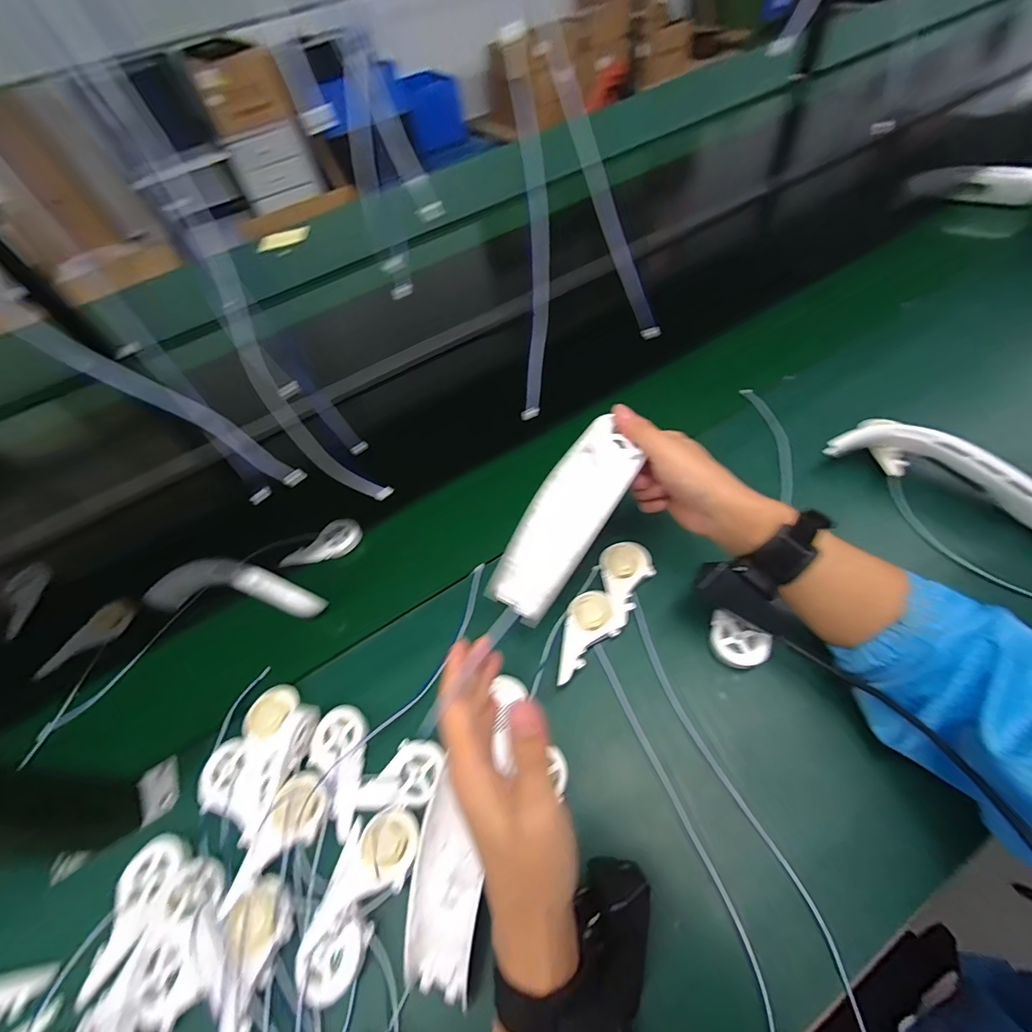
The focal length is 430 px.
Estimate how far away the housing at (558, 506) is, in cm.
36.1
